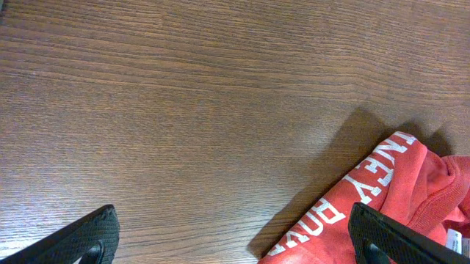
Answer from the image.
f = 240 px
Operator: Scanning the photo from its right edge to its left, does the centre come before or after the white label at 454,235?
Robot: after
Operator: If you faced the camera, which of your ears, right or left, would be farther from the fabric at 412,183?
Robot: right
